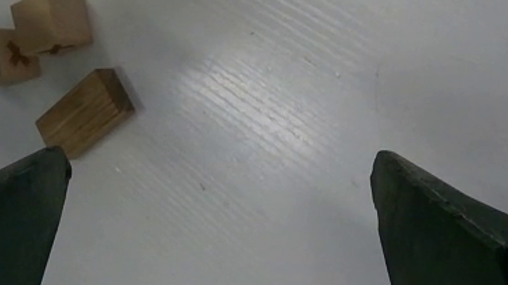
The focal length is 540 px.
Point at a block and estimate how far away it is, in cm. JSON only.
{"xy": [95, 106], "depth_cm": 30.2}
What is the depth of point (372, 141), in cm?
24.8
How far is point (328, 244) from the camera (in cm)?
26.0
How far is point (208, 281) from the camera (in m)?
0.291
